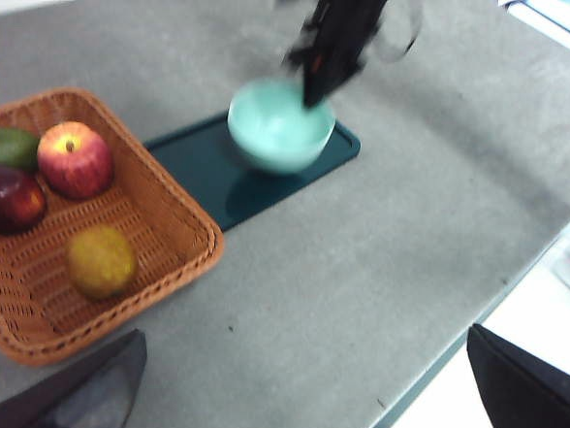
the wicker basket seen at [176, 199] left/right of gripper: left
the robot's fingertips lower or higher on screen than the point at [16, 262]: lower
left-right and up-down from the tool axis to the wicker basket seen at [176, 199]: 0.131 m to the left / 0.049 m down
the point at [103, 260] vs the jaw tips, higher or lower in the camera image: higher
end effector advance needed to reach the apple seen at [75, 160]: 0.322 m
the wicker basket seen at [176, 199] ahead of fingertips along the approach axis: 0.312 m
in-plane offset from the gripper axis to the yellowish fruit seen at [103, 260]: 0.183 m to the left / 0.088 m down
